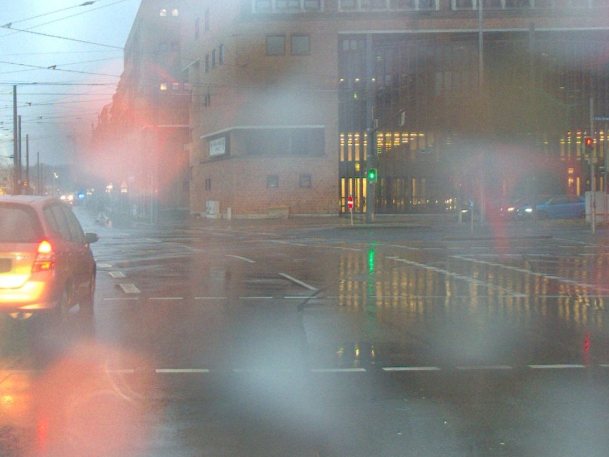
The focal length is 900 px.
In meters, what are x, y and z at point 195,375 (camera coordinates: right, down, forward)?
(-0.94, 1.21, 7.81)

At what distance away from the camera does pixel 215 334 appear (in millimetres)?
9741

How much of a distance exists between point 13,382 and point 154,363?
188 centimetres

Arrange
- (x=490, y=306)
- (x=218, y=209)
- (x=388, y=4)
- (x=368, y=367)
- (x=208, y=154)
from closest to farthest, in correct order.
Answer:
(x=368, y=367), (x=490, y=306), (x=388, y=4), (x=218, y=209), (x=208, y=154)

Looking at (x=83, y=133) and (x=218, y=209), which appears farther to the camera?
(x=218, y=209)

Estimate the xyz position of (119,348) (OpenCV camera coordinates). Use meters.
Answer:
(-1.91, 1.18, 9.28)

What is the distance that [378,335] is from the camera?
33.7 feet

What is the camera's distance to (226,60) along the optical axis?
2695 inches

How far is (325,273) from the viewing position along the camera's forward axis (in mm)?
66881

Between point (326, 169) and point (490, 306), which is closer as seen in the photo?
point (490, 306)

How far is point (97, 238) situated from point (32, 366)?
1.40 metres

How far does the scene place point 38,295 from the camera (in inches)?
362

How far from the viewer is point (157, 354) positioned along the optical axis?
8550 millimetres

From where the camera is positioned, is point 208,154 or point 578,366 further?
point 208,154

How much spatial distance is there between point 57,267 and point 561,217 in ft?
130

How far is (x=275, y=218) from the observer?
66618 mm

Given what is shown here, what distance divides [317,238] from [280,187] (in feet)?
111

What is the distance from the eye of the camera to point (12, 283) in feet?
30.0

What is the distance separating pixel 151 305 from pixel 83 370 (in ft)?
4.87

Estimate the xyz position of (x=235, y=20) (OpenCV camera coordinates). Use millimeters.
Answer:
(-5088, -14658, 66088)

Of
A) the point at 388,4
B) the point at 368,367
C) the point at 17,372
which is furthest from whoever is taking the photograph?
the point at 388,4

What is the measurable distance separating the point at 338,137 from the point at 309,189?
4264 millimetres

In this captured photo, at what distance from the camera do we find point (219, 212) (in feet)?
232
